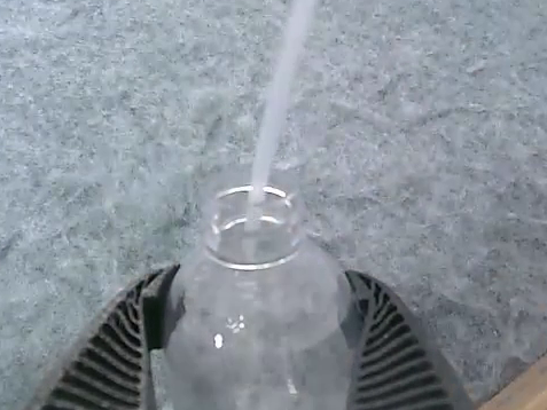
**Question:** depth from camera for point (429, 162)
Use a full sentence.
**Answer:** Along the camera's viewing axis, point (429, 162) is 28.7 cm out.

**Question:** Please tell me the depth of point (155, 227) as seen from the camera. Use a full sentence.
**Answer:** From where the picture was taken, point (155, 227) is about 25.0 cm away.

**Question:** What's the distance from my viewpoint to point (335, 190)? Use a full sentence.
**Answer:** The distance from the camera to point (335, 190) is 27.1 cm.

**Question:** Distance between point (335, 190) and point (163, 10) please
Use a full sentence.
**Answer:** The real-world distance between point (335, 190) and point (163, 10) is approximately 16.3 cm.

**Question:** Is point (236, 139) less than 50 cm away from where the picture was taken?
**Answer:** Yes.

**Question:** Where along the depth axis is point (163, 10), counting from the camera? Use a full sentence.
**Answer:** In this image, the depth of point (163, 10) is roughly 32.7 cm.

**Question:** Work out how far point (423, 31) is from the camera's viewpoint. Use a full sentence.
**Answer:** Point (423, 31) lies at roughly 34.2 cm from the camera.

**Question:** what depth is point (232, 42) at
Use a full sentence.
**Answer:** The depth of point (232, 42) is 31.8 cm.

